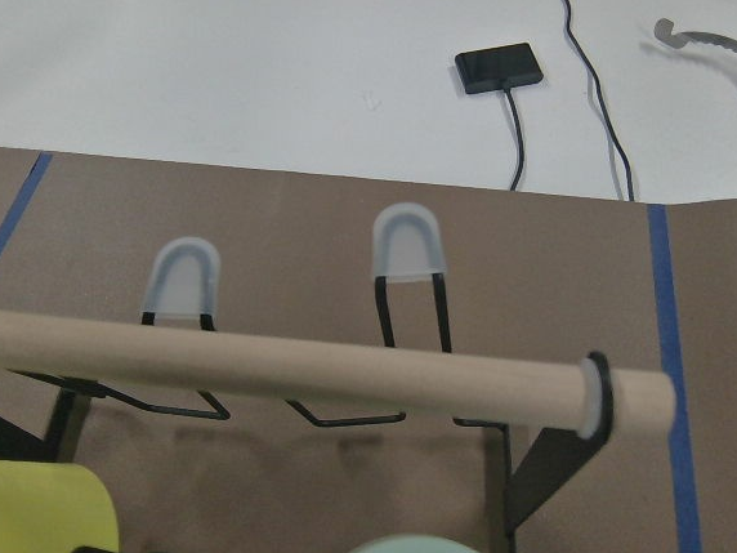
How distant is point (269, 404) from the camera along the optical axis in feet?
1.037

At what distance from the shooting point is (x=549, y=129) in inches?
20.96

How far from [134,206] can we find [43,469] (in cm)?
22.4

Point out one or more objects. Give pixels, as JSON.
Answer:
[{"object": "black wire rack", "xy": [540, 469]}]

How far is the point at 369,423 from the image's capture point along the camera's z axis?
306 millimetres

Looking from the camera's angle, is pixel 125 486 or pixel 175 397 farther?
pixel 175 397

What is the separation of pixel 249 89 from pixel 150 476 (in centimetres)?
39.9

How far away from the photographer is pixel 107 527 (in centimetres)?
19.3

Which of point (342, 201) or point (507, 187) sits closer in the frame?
point (342, 201)

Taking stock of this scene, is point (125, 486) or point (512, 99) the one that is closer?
point (125, 486)

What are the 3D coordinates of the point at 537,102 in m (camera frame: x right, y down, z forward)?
(0.157, -0.161, 0.550)

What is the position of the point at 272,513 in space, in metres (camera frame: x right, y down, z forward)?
(-0.046, 0.114, 0.289)

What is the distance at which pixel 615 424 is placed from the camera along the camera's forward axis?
0.126m

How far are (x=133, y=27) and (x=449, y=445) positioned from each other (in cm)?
57.1

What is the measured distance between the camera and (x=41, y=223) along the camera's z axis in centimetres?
38.7

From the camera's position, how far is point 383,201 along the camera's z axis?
1.231ft

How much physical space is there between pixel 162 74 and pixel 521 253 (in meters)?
0.432

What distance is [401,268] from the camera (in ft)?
0.554
